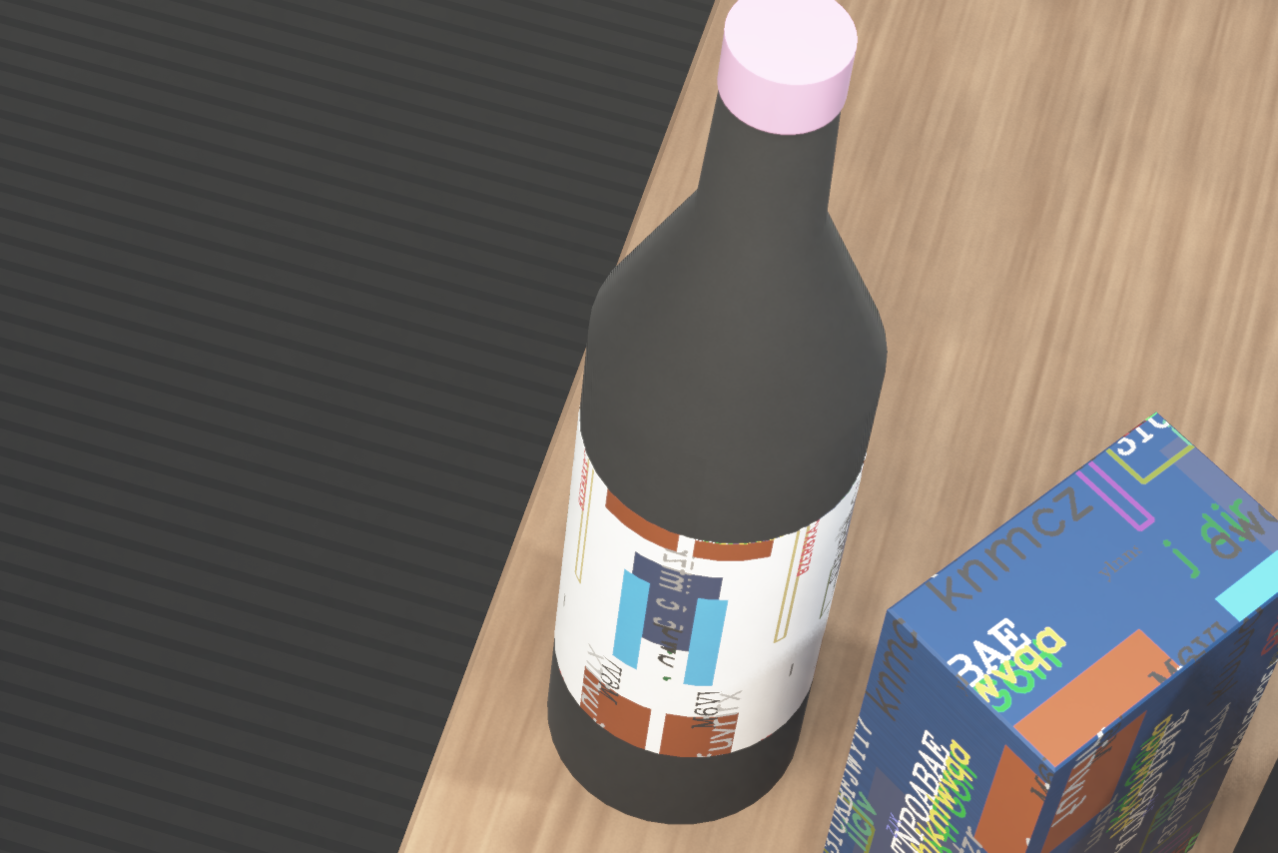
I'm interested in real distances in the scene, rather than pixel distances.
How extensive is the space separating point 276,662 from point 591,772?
897mm

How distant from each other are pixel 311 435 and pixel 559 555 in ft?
3.04

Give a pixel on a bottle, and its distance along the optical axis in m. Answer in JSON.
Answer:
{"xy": [719, 448], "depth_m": 0.813}

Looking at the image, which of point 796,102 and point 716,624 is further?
point 716,624

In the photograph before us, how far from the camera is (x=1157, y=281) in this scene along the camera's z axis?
109.8cm

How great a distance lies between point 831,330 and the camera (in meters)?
0.81

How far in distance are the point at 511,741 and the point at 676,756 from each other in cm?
6.5

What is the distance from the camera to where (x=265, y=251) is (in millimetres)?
2003

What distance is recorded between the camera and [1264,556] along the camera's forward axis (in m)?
0.85

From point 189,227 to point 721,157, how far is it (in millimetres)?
1278

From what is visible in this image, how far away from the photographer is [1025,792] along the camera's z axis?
2.697 ft

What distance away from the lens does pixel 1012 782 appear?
0.82 m

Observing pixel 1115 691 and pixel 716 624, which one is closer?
pixel 1115 691

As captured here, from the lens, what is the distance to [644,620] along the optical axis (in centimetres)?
88.2

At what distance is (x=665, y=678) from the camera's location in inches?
35.48

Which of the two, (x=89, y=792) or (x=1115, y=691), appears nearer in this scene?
(x=1115, y=691)

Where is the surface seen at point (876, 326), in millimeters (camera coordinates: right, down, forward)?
(60, -25, 831)

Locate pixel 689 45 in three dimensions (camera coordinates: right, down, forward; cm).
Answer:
(3.2, -24.5, 212.6)
